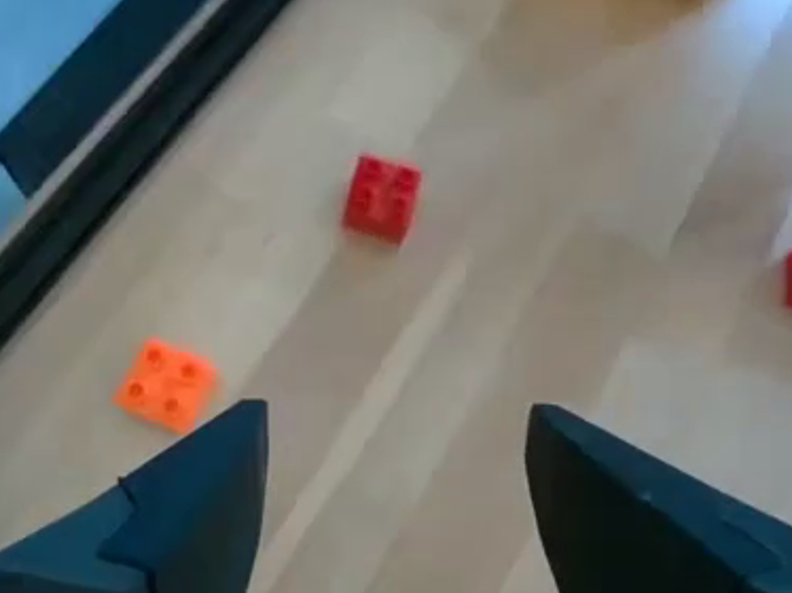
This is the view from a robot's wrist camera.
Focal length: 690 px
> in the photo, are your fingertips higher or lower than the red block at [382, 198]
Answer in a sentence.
The fingertips are lower in the photo.
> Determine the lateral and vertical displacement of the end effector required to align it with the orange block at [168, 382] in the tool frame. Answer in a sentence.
The alignment correction needed for the orange block at [168, 382] in the end effector's frame is 8.3 centimeters to the left and 7.2 centimeters down.
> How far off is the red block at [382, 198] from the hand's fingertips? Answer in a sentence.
The red block at [382, 198] lies roughly 23.5 centimeters from the fingertips.
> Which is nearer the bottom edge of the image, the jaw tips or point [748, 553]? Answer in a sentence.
Point [748, 553] is closer to the bottom edge than the jaw tips.
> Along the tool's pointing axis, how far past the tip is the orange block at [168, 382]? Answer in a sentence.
In the pointing direction, the distance still to close between the jaws and the orange block at [168, 382] is 17.0 centimeters.
